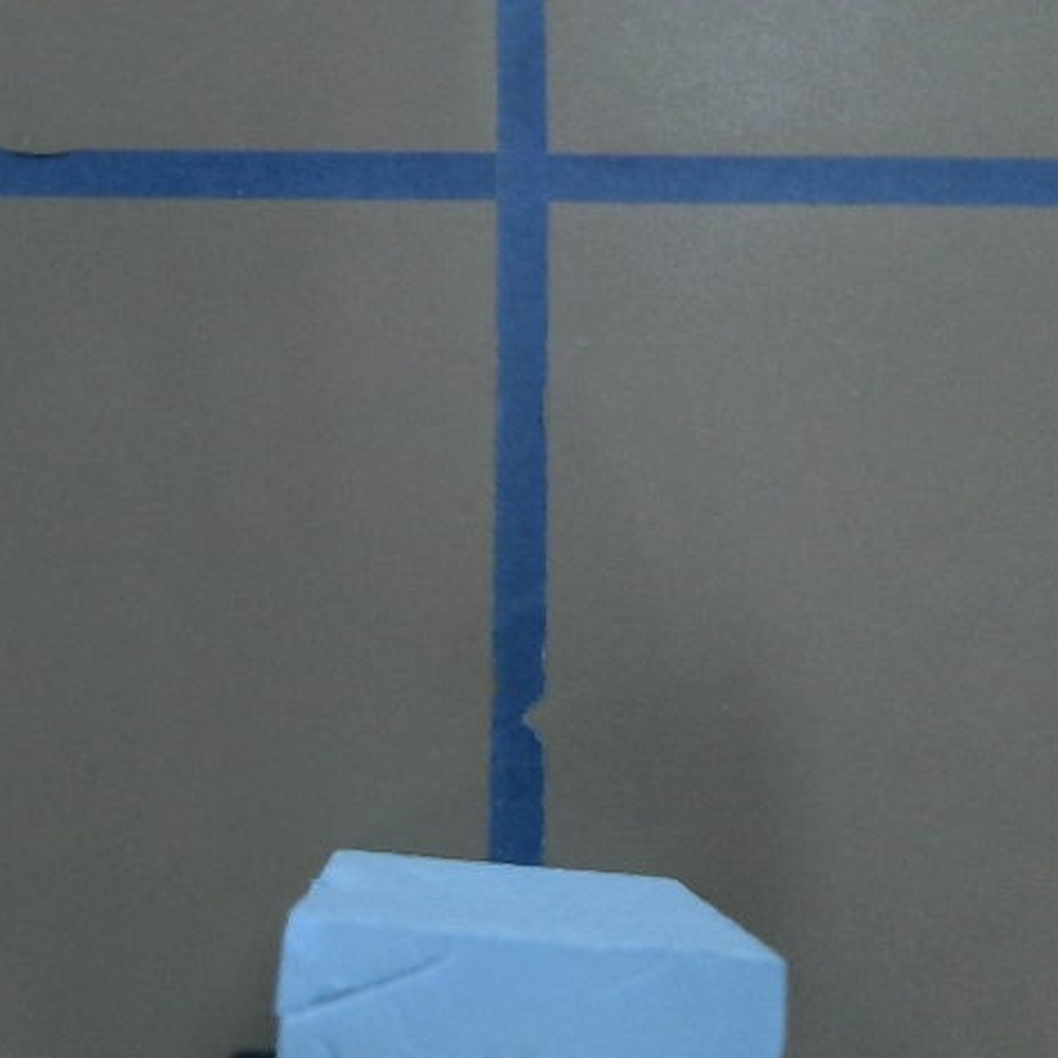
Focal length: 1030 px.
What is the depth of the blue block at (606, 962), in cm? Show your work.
True size ≈ 5.9 cm
Edge pixels: (282, 962), (783, 962)
Apparent size = 783 − 282 = 501 px
Distance = focal length × true size ÷ apparent size = 1030 × 5.9 ÷ 501 = 12.1 cm
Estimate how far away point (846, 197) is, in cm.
19.9
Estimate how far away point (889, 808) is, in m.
0.182
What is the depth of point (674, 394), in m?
0.194
